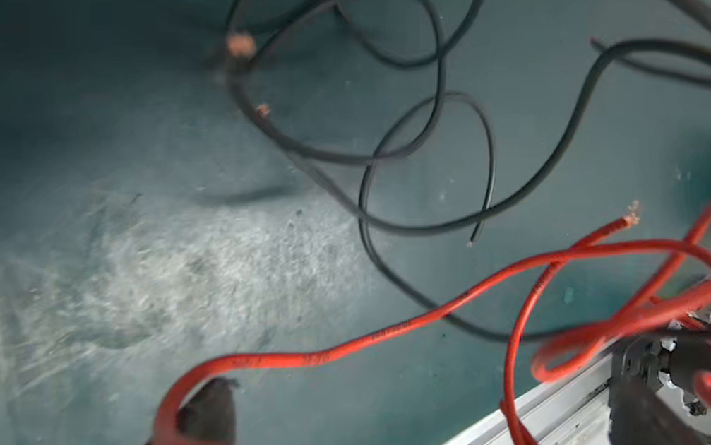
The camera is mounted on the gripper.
viewer distance to the spot at [78, 191]: 161 mm.
real distance the spot at [237, 408] to the spot at [164, 42]: 136 mm.
straight-line distance the spot at [78, 191] to the spot at [133, 132]: 22 mm.
the spot at [164, 42] camera range: 159 mm.
the spot at [156, 100] or the spot at [237, 408] farther away: The spot at [237, 408].
the spot at [433, 374] behind the spot at [133, 132] (depth): 111 mm.
the spot at [541, 399] z distance from camera: 347 mm.
